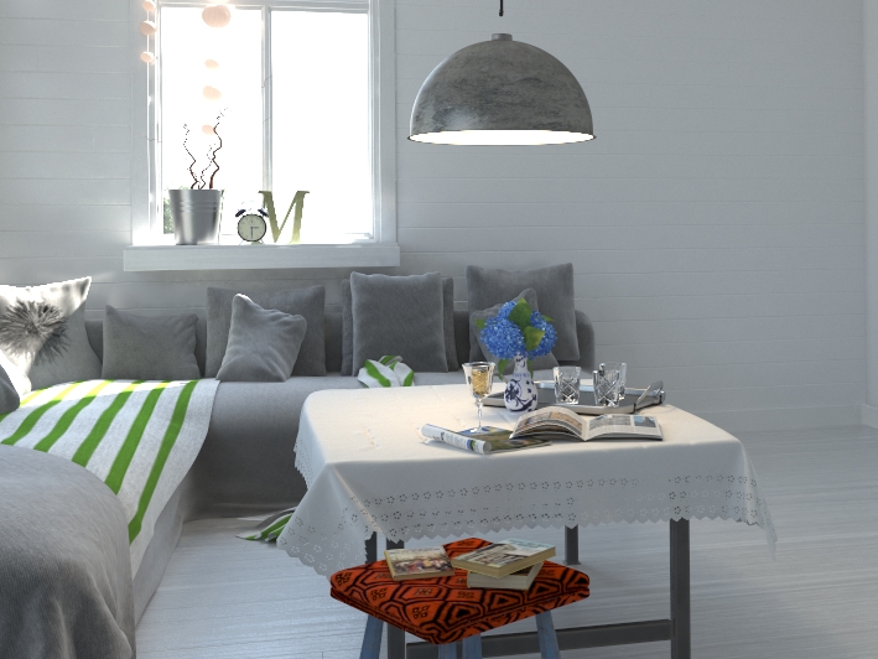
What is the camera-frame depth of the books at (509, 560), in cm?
234.8
